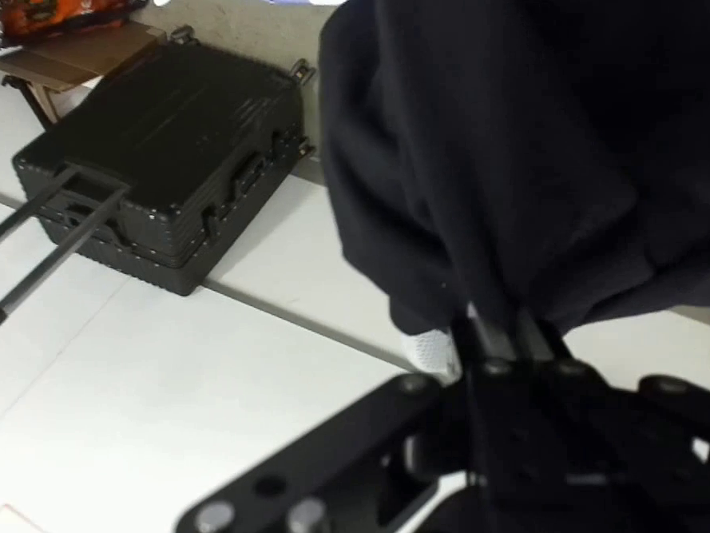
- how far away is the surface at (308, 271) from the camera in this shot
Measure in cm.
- 131.9 cm
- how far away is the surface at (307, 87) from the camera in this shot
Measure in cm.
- 149.9 cm
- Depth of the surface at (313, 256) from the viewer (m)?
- 1.346 m
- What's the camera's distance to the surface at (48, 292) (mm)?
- 1326 mm
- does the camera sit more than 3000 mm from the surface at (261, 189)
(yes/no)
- no
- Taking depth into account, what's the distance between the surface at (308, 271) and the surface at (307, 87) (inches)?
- 19.6 in
